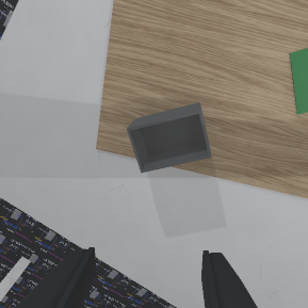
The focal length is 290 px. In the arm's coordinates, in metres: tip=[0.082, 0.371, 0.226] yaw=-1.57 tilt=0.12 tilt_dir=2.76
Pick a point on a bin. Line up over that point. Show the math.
Bin: pixel (170, 137)
Going straight down, the gripper lands at: (178, 118)
Offset right in the image ≈ -0.016 m
Offset up in the image ≈ -0.046 m
Image right, in the arm's axes = (cos(yaw), sin(yaw)) = (cos(-1.57), sin(-1.57)) = (0.001, -1.000)
Image up, in the arm's axes = (-sin(yaw), cos(yaw)) = (1.000, 0.001)
Move = offset right × image right + offset up × image up = -0.016 × (0.001, -1.000) + (-0.046) × (1.000, 0.001) = (-0.046, 0.016) m
New position = tip + move = (0.082, 0.371) + (-0.046, 0.016) = (0.036, 0.387) m
Distance to move = √((-0.046)² + 0.016²) = 0.049 m
Lined up before moving (within 0.02 m)? 0.049 ≥ 0.02, so no
